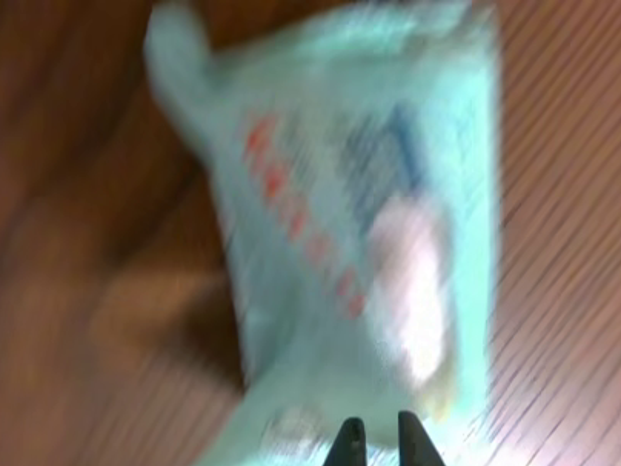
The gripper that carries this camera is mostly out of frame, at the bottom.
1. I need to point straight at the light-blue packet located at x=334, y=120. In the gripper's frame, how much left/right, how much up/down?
The gripper should go 0.008 metres left and 0.056 metres up.
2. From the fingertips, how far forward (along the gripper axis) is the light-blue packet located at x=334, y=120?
Around 0.045 metres forward.
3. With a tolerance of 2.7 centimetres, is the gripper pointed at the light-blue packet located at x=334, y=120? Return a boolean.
False
